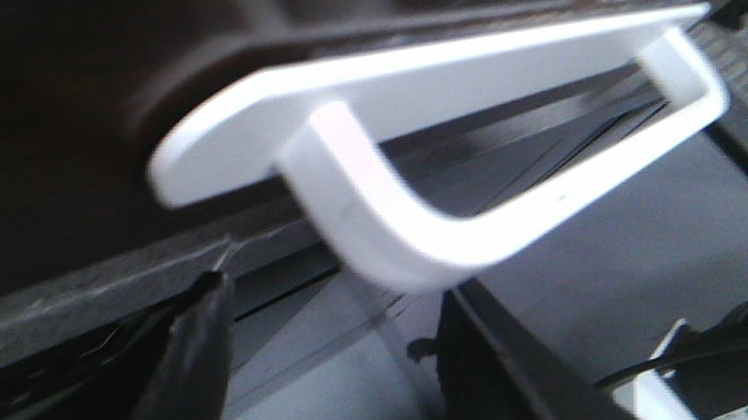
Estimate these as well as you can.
**Question:** Check the distance from my fingertips to the white U-shaped handle near x=443, y=242. (in cm)
**Answer:** 4

